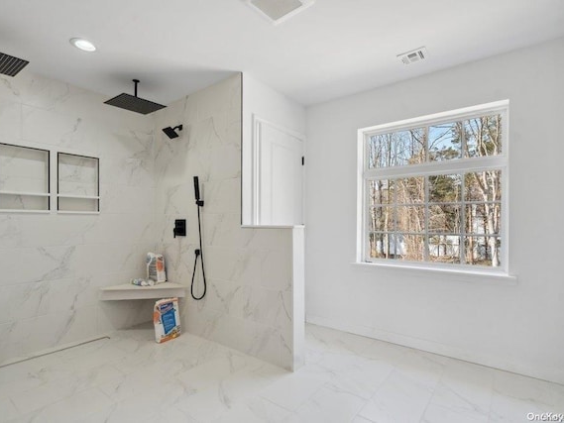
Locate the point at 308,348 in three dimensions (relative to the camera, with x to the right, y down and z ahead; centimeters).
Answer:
(24, 124, 278)

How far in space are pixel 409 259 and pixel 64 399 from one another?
9.60 ft

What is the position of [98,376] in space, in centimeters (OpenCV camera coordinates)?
(-134, 121, 222)

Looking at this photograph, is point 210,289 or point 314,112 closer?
point 210,289

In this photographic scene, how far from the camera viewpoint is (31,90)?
2624mm

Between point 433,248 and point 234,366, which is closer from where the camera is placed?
point 234,366

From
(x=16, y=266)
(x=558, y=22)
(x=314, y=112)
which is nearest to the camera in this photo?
(x=558, y=22)

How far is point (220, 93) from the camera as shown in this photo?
9.53 ft

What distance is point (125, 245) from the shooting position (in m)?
3.24

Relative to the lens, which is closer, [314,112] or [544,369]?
[544,369]

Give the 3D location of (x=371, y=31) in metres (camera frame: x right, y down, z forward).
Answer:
(0.63, -1.27, 2.16)

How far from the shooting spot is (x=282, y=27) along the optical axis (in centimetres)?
212

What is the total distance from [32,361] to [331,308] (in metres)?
2.72

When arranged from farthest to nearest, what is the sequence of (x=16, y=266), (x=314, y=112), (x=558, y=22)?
(x=314, y=112), (x=16, y=266), (x=558, y=22)

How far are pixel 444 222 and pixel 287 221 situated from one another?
148 cm

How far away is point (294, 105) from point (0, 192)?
2.81m

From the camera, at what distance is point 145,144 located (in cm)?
344

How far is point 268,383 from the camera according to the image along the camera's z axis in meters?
2.17

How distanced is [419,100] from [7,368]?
409 cm

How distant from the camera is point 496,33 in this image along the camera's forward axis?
7.18 ft

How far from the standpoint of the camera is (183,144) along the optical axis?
3.20 meters

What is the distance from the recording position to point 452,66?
267cm

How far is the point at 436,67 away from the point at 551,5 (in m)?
0.84
